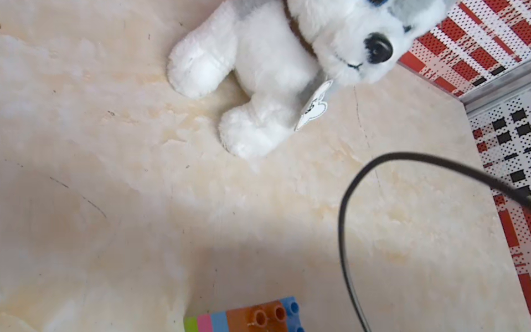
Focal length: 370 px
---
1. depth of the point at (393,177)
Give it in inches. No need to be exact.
22
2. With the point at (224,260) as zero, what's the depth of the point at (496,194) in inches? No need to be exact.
20
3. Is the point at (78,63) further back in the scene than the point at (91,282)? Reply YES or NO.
YES.
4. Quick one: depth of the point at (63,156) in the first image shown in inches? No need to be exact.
10
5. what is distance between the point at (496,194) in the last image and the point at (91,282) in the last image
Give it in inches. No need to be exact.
32
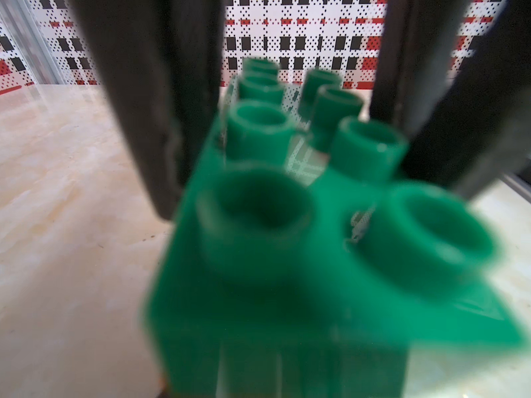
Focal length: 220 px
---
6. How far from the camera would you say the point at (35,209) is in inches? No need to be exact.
7
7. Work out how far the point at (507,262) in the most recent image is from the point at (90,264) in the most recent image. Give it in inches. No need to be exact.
10
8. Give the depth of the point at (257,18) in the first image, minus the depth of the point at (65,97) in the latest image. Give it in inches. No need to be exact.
-3
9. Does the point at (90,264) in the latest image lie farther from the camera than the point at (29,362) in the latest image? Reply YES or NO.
YES.
